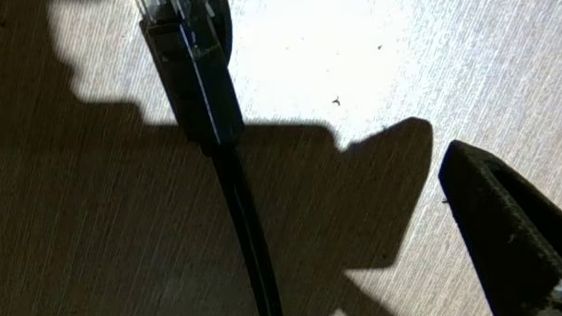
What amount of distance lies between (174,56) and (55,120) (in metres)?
0.029

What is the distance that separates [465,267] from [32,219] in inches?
4.12

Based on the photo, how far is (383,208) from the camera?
0.145 meters

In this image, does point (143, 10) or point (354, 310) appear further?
point (354, 310)

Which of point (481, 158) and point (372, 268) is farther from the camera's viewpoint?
point (372, 268)

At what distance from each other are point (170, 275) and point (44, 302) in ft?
0.100

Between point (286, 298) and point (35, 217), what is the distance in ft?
0.207

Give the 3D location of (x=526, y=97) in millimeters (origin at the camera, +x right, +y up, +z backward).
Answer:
(53, 13, -144)

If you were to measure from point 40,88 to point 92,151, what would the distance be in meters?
0.017

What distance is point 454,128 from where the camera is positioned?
14.3 centimetres

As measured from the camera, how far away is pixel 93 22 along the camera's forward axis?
0.383 ft

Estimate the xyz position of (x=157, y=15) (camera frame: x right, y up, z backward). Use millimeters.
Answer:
(-24, 28, -114)

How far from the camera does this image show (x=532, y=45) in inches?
5.53

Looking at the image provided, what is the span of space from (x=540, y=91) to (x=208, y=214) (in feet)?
0.255

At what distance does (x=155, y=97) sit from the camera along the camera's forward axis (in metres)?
0.124

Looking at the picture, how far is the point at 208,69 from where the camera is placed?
0.386ft

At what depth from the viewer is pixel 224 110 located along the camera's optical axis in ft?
0.398

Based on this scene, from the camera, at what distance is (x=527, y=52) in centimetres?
14.1

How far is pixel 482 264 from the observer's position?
0.370 feet

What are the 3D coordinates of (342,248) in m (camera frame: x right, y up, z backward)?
(0.014, -0.022, -0.146)
